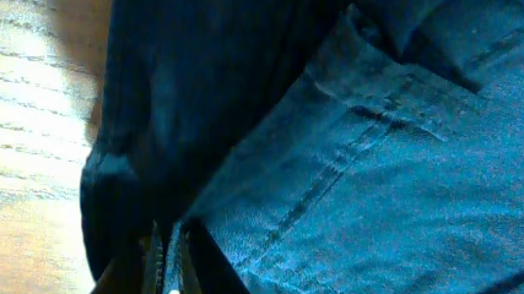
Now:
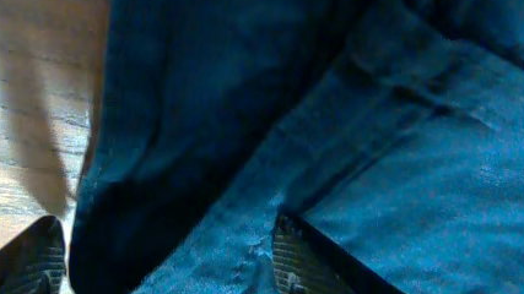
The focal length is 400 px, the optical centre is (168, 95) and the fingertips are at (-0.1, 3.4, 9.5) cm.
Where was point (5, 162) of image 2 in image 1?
[42, 155]
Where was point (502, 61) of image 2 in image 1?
[444, 81]
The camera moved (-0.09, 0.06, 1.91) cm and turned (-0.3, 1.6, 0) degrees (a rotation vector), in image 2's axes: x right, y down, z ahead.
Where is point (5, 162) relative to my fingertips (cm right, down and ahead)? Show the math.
In image 1: (42, 155)
Lens distortion: small
Corrected for the turn = (42, 155) rotated by (0.3, -1.6, 0) degrees = (30, 153)
Shift in x = 30 - 5 = 25 px
Pixels from centre = 30 - 168 = -138 px
Depth = (focal length * move right - pixels from centre * move ahead) / shift = (400 * (-0.09) - (-138) * 1.91) / 25 = (-36 - (-263.58)) / 25 = 227.58 / 25 = 9.1 cm
Right of the camera = (x - centre x) * depth / focal length = (5 - 168) * 9.1 / 400 = -3.7 cm
Down from the camera = (y - centre y) * depth / focal length = (162 - 95) * 9.1 / 400 = 1.5 cm
Offset = (right, down, depth) - fingertips = (-3.7, 1.5, 9.1) - (-0.1, 3.4, 9.5) = (-3.6, -1.9, -0.4) cm
Between the fingers? maybe
